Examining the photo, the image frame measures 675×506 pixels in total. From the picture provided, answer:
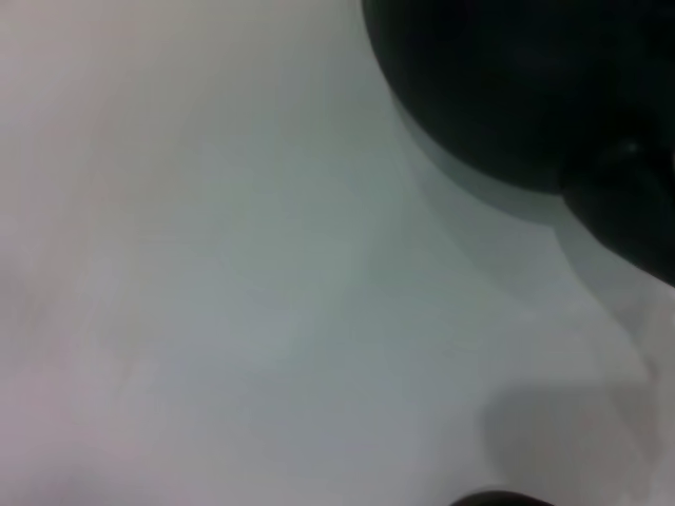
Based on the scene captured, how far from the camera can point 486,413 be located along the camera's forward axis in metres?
0.216

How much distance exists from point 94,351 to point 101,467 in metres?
0.036

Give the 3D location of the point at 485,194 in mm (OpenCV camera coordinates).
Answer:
(51, -22, 230)

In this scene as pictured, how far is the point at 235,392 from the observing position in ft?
0.686

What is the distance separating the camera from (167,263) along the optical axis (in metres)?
0.215

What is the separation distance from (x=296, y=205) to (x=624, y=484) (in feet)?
0.477

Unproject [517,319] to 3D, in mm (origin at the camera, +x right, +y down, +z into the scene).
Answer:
(60, 23, 223)

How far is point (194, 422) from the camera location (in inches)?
8.11

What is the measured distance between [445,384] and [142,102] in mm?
143

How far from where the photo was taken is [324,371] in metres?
0.214

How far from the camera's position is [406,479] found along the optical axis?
0.688 ft

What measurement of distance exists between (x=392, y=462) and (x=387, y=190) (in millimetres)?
93

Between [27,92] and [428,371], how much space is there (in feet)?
0.549

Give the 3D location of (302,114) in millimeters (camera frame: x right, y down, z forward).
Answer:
(-15, -50, 229)

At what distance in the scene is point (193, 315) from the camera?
0.212 metres

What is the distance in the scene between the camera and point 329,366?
214 millimetres

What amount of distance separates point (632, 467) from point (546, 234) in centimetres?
8.4

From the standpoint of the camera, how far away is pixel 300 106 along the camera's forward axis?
229mm
